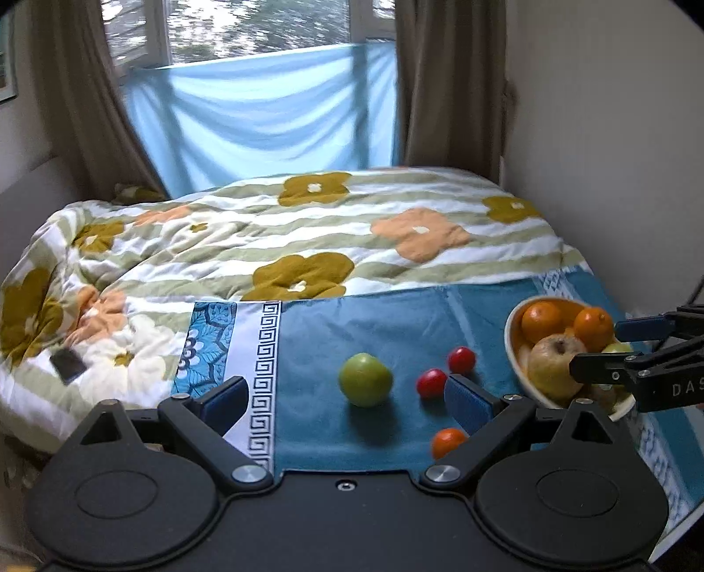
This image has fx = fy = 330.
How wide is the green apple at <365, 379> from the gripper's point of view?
57 millimeters
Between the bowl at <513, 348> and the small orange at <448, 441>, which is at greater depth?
the bowl
